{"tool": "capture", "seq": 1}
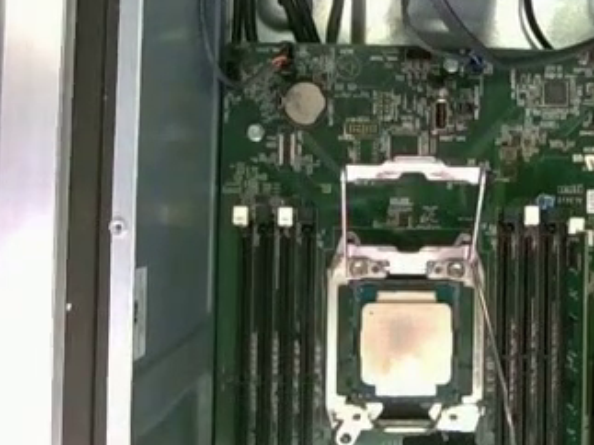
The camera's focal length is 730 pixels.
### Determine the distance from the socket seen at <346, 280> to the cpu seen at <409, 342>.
around 4.2 centimetres

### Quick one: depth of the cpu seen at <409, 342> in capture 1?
around 34.5 centimetres

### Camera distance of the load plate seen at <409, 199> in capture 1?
around 35.1 centimetres

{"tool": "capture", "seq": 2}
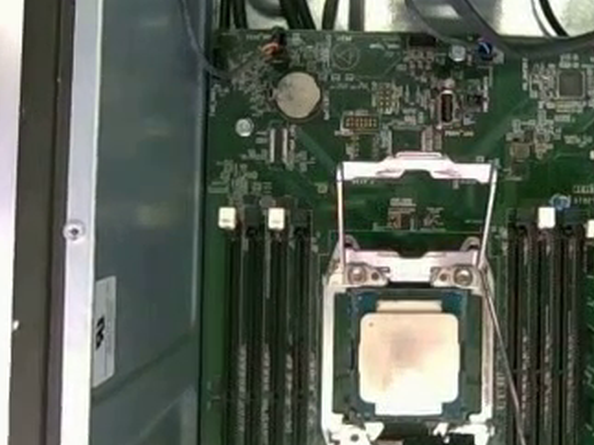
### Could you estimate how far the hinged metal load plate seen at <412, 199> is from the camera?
around 32.2 centimetres

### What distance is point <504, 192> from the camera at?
around 31.8 centimetres

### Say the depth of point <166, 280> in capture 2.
around 28.5 centimetres

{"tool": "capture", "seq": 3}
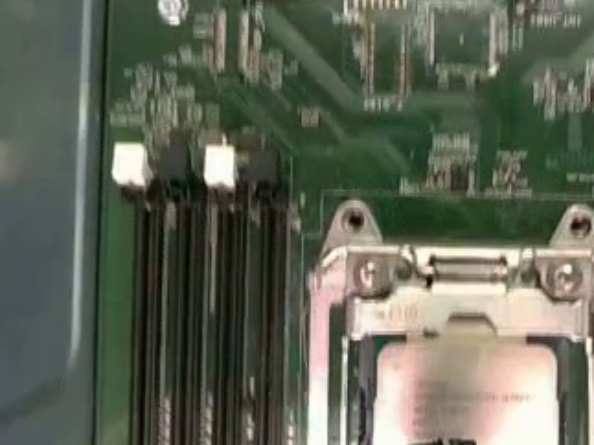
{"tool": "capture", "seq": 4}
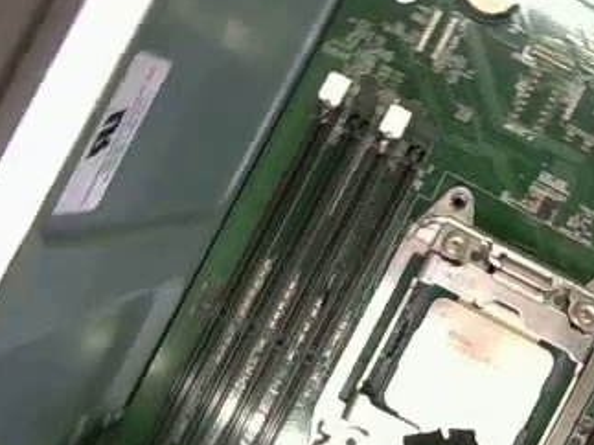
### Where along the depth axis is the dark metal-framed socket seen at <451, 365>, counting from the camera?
around 22.3 centimetres

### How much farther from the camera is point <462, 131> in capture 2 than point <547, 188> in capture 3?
14.5 centimetres

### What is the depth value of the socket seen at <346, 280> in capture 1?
around 35.3 centimetres

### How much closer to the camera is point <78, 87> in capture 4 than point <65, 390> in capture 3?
9.2 centimetres

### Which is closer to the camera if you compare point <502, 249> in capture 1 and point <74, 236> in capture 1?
point <74, 236> in capture 1

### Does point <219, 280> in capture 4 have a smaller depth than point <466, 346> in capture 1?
yes

